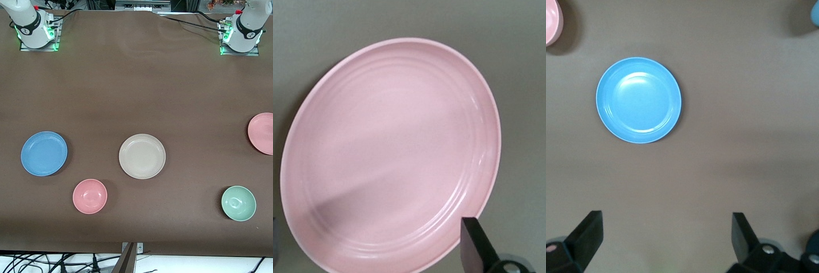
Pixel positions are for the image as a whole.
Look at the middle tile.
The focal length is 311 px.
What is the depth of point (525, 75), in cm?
33.0
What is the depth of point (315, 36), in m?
0.221
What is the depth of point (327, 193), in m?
0.236
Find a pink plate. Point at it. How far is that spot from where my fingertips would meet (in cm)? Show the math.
Where the fingertips would meet: pixel (370, 224), depth ≈ 16.4 cm
Pink plate: pixel (391, 160), depth ≈ 26.1 cm
Ahead = object depth - fingertip depth = 26.1 - 16.4 = 9.7 cm
Right of the fingertips ≈ 1.2 cm
Down from the fingertips ≈ -1.8 cm
Straight-line distance = sqrt(ahead^2 + right^2 + down^2) = sqrt(9.7^2 + 1.2^2 + (-1.8)^2) = 9.9 cm
